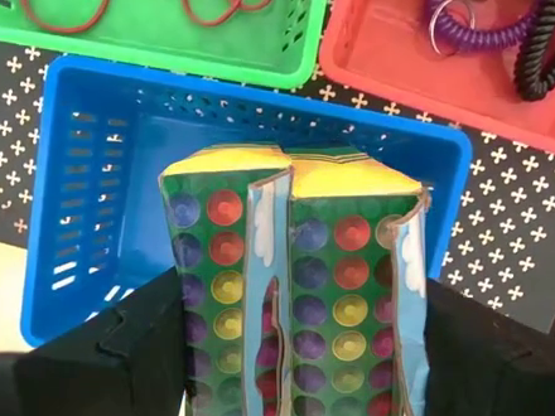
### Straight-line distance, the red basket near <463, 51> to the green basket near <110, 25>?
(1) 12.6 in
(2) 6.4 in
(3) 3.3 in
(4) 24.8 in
2

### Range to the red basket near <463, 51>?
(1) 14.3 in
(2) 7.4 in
2

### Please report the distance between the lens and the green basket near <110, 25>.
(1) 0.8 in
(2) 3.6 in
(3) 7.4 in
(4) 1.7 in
3

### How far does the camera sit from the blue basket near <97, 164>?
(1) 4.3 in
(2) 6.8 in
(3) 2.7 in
2

